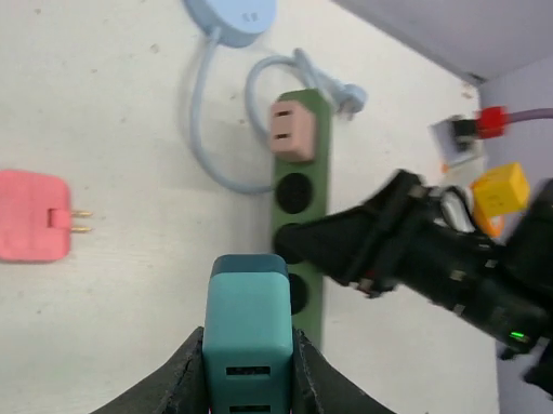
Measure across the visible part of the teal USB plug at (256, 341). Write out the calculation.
Physical span ~ 2.5 cm
Endpoints: (202, 341), (292, 341)
Span in pixels = 292 - 202 = 90 px
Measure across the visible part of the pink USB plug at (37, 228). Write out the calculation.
Physical span ~ 6.6 cm
Endpoints: (37, 173), (37, 262)
Span in pixels = 262 - 173 = 89 px
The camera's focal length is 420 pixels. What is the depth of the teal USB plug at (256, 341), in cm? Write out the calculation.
Distance from the camera = focal length * physical span / span in pixels = 420 * 2.5 / 90 = 11.7 cm
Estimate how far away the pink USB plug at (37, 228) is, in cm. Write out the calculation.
Distance from the camera = focal length * physical span / span in pixels = 420 * 6.6 / 89 = 31.1 cm
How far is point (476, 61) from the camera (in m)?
0.77
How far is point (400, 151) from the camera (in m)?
0.62
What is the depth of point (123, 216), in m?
0.36
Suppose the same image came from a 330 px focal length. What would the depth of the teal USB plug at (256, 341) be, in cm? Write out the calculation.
Distance from the camera = focal length * physical span / span in pixels = 330 * 2.5 / 90 = 9.2 cm
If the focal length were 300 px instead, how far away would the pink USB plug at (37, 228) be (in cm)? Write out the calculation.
Distance from the camera = focal length * physical span / span in pixels = 300 * 6.6 / 89 = 22.2 cm
